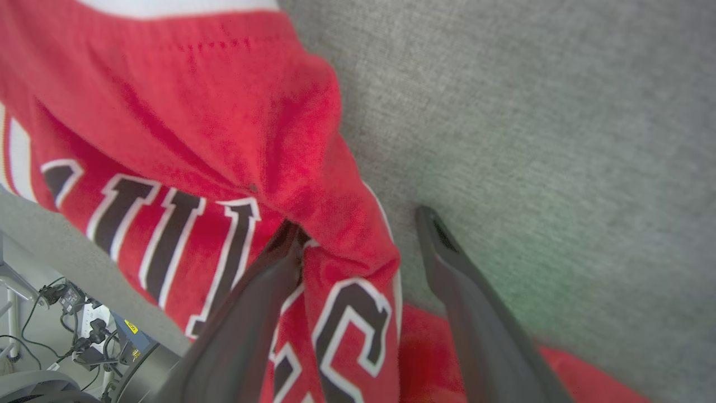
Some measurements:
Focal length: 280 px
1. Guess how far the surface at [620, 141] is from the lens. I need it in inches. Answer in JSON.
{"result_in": 2.8}
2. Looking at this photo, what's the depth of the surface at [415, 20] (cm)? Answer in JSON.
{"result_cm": 7.3}
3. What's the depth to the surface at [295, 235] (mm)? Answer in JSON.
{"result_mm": 89}
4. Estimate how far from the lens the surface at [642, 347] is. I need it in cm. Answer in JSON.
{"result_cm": 8.6}
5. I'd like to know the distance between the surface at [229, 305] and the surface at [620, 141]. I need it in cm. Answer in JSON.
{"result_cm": 11.0}
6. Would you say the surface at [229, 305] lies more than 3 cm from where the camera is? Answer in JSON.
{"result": true}
